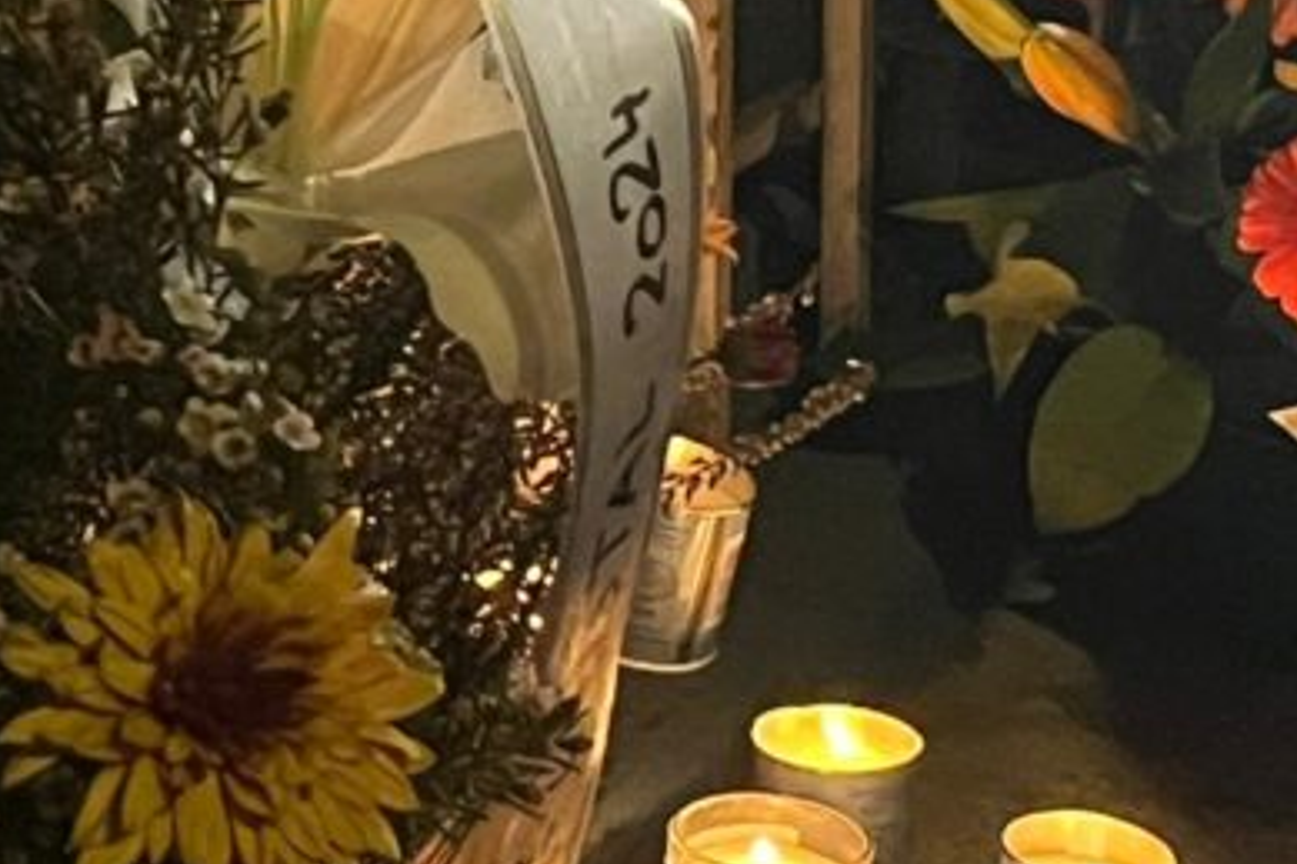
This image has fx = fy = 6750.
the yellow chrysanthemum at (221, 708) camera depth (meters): 1.43
